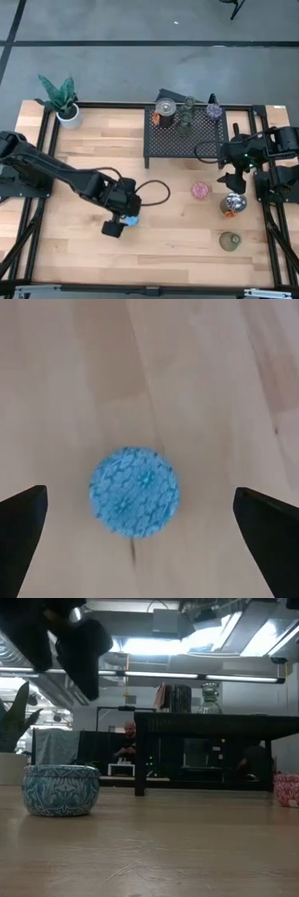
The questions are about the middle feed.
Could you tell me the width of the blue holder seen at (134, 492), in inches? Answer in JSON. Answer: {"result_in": 2.4}
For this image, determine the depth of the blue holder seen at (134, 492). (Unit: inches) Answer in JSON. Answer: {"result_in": 7.1}
